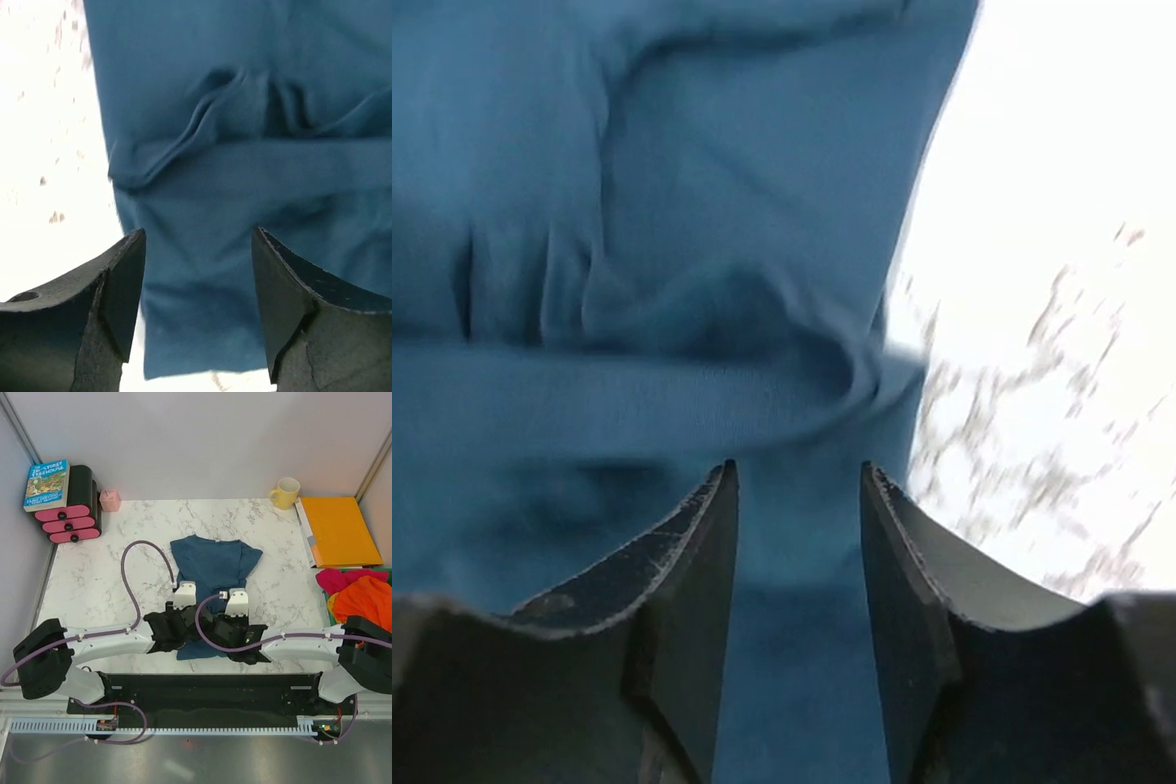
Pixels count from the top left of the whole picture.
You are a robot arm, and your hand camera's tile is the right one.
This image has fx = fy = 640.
pixel (638, 488) depth from viewpoint (m)	0.190
range to pixel (1103, 104) (m)	0.218
pixel (972, 122) to pixel (993, 745) dist (m)	0.208
